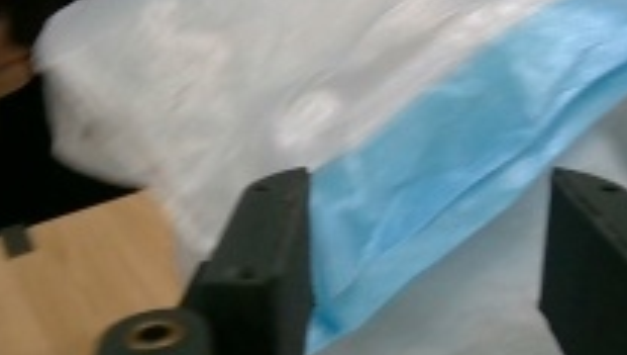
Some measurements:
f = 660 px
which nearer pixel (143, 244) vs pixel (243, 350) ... pixel (243, 350)
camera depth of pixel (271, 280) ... 73 mm
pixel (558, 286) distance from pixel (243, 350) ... 49 mm
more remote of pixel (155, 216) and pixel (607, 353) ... pixel (155, 216)
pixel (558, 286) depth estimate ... 96 mm
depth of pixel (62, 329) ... 459 mm
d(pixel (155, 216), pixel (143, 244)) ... 43 mm
